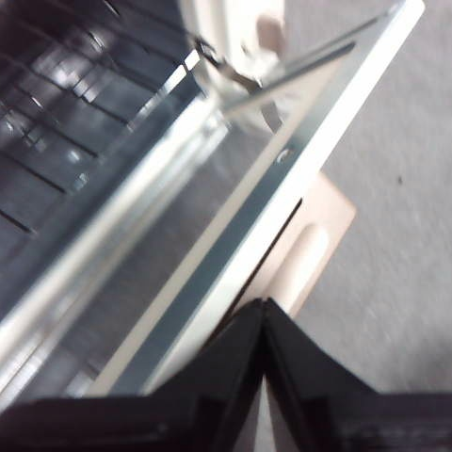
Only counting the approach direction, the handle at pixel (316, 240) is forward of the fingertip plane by 0.02m.
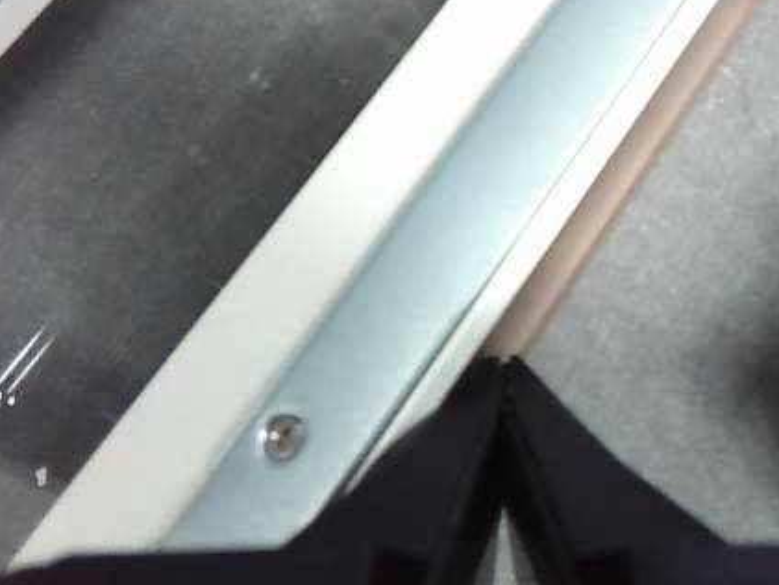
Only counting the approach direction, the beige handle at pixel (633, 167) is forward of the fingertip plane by 0.03m.
